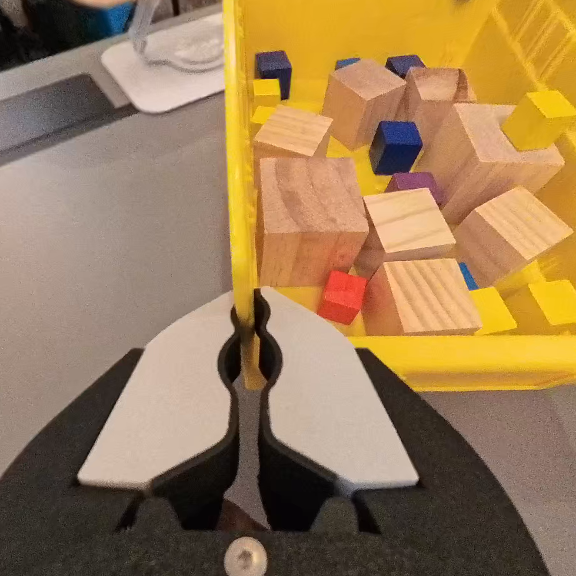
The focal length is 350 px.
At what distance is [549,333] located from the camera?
7.68 inches

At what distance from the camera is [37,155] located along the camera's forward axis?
36.1 centimetres

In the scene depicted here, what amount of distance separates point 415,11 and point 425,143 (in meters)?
0.108

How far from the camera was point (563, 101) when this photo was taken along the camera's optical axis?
20.9 cm

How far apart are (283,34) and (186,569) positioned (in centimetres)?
34.6

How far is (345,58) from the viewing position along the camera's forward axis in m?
0.316

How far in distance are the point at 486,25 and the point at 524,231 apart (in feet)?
0.665

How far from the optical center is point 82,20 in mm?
1333

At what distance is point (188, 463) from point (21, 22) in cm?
260.1

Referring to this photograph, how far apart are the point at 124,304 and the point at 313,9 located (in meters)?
0.270

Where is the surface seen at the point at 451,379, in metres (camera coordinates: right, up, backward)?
(0.068, -0.041, -0.156)

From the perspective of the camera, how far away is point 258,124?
260 millimetres

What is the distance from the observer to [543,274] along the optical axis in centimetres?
23.9

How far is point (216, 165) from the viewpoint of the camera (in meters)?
0.370

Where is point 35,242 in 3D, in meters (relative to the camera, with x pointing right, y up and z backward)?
(-0.232, 0.040, -0.300)

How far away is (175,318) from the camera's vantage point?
271 millimetres

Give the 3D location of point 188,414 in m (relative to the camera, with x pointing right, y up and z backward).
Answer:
(-0.022, -0.028, -0.072)

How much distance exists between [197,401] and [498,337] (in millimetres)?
127
